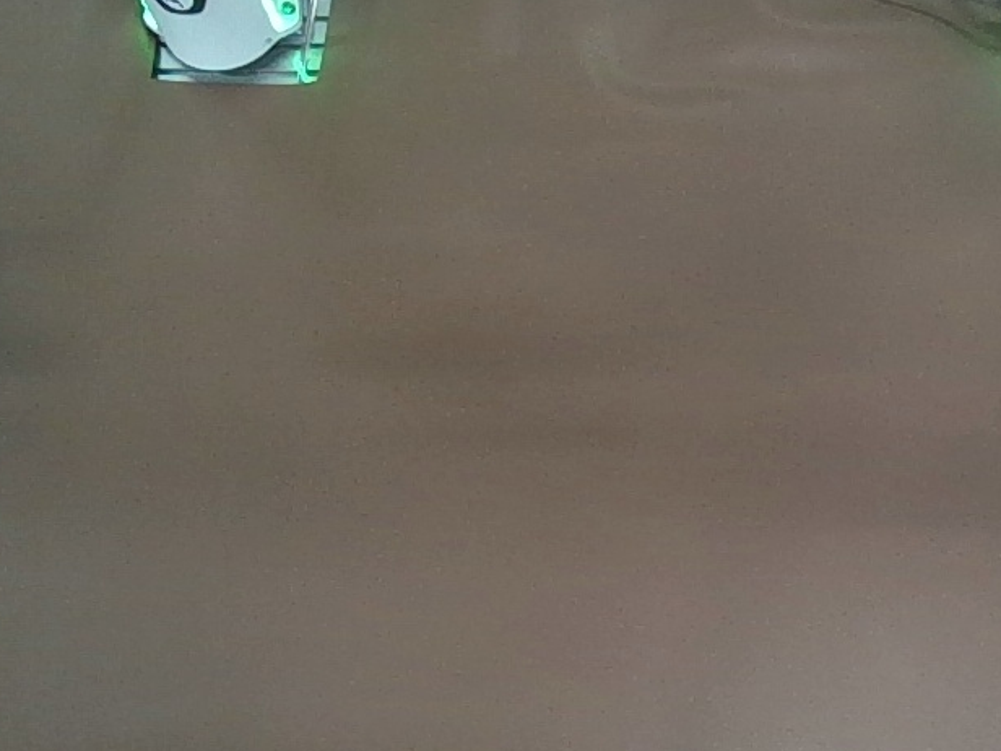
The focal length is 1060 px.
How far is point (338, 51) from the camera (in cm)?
126.4
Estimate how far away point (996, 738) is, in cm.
101.2
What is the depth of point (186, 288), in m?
1.166
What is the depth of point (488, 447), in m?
1.106
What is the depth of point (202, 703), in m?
1.021
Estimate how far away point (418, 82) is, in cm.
125.0
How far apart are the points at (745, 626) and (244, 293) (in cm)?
65.1
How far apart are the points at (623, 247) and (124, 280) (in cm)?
55.2
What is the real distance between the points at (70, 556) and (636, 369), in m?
0.606
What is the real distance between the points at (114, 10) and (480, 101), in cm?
45.9
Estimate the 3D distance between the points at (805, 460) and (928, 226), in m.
0.315
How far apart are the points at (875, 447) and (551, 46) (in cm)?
60.7
